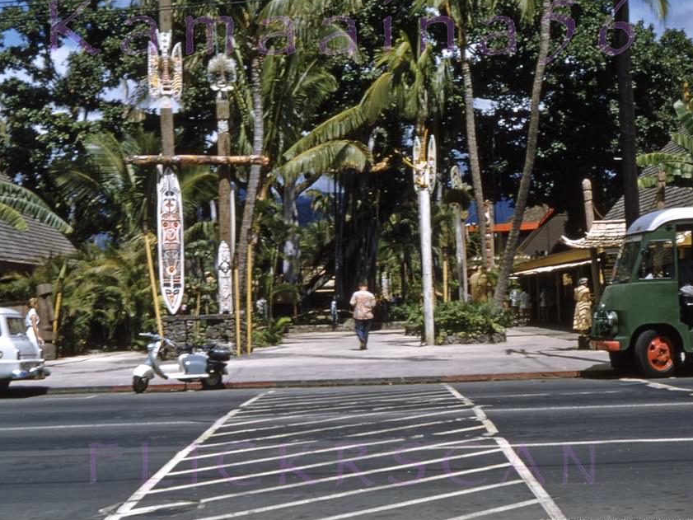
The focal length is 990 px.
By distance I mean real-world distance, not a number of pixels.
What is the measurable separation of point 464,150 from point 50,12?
1771cm

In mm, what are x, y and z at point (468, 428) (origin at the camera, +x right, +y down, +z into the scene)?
(1299, 1799, 10574)

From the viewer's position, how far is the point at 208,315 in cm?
2344

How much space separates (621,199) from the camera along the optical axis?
33322mm

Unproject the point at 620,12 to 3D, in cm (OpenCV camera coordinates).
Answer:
(521, -470, 1886)

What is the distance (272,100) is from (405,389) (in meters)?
15.1

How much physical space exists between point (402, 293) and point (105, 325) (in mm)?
22042

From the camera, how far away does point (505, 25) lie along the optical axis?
126ft

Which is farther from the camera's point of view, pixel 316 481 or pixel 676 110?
pixel 676 110

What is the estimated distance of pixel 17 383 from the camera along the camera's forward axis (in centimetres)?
1932

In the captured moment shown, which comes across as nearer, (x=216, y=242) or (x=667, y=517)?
(x=667, y=517)

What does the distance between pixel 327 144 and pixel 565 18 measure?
8.73m

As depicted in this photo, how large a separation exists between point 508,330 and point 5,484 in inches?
1080

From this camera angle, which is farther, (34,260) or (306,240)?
(306,240)

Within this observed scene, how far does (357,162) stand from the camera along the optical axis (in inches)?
1137

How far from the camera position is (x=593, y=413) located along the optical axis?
11606 mm

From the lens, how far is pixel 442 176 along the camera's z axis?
4045 centimetres

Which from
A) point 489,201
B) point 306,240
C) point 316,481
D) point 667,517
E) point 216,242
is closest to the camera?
point 667,517

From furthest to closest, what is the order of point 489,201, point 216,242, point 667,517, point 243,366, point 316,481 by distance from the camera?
1. point 489,201
2. point 216,242
3. point 243,366
4. point 316,481
5. point 667,517

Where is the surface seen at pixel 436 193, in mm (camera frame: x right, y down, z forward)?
(3840, -2854, 42418)

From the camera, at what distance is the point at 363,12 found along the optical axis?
37.3 m

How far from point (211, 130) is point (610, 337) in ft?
86.8

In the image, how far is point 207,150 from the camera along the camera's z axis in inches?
1592
